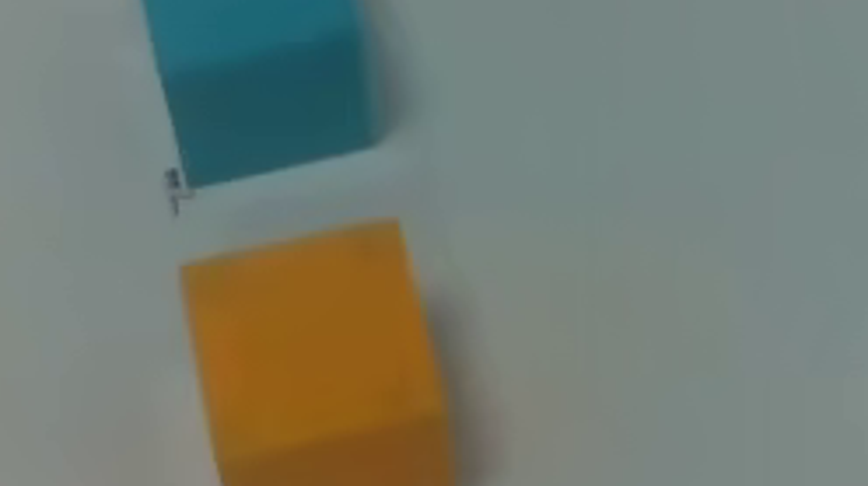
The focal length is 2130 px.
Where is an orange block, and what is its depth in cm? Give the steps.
Position in the image: (320, 379)
Edges: (209, 413), (435, 362)
Apparent size = √((435 - 209)² + (413 - 362)²) = 232 px
True size ≈ 4.0 cm
Depth = focal length × true size / apparent size = 2130 × 4.0 / 232 = 36.7 cm
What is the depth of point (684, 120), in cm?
46.1
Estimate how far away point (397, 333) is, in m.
0.375
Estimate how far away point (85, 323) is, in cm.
42.7
